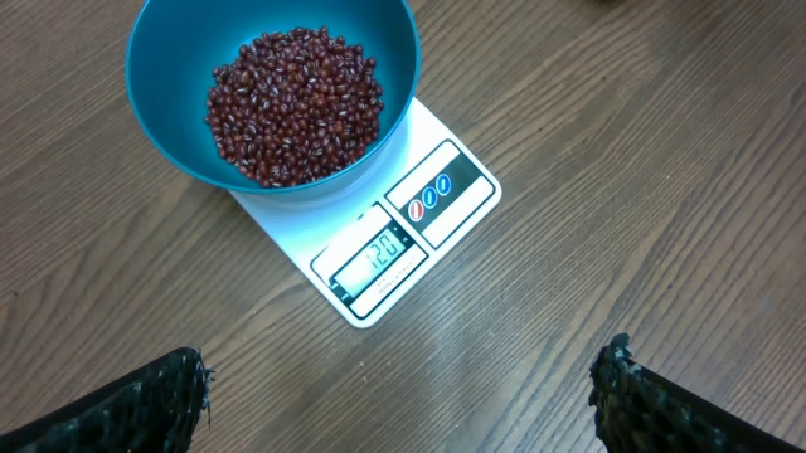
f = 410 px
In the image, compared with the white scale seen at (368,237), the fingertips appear lower.
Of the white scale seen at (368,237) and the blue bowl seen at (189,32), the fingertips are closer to the white scale.
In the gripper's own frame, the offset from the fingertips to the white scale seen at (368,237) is 2.6 cm to the left, 6.5 cm down and 19.3 cm forward.
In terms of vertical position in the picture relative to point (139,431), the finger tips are further up.
